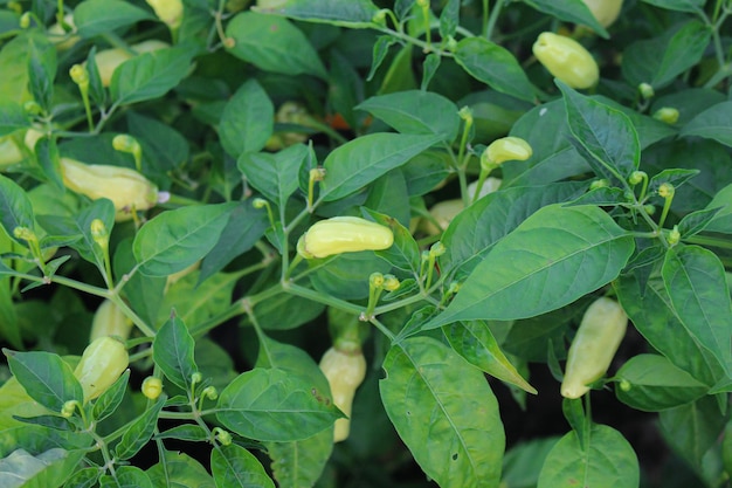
the green leaf at (541, 266) width (real) - 3.5 centimeters
the unripe green chili at (593, 345) width (real) - 2.0 centimeters
measured distance the unripe green chili at (593, 345) to the green leaf at (541, 266) - 9.8 centimeters
the unripe green chili at (593, 345) depth value - 58.4 centimeters
the green leaf at (541, 266) len - 8.3 centimeters
the unripe green chili at (593, 345) major axis length - 4.8 centimeters
